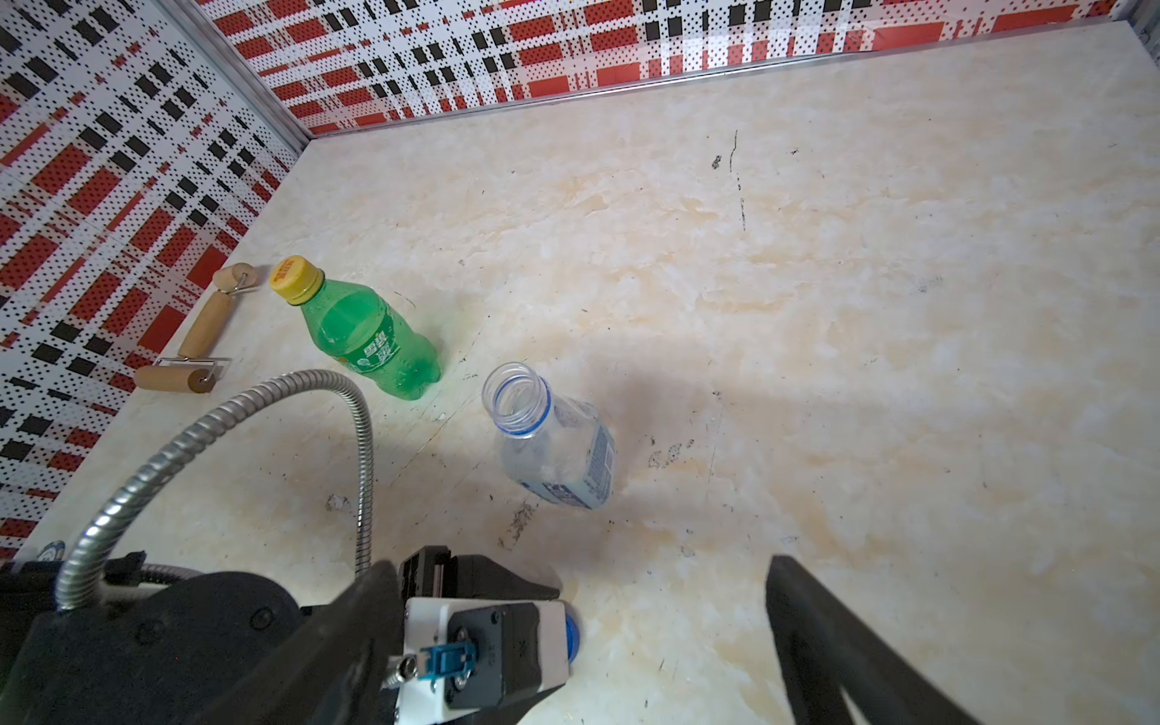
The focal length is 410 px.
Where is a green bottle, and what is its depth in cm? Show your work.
Position in the image: (360, 330)
Edges: (273, 273), (439, 379)
Size in the image = √((439 − 273)² + (379 − 273)²) = 197 px
True size ≈ 16.0 cm
Distance from the camera = focal length × true size / size in the image = 410 × 16.0 / 197 = 33.3 cm
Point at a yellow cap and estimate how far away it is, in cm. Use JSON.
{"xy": [295, 280], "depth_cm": 28.6}
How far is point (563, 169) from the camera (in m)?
0.520
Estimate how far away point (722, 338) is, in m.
0.356
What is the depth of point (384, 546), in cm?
34.4
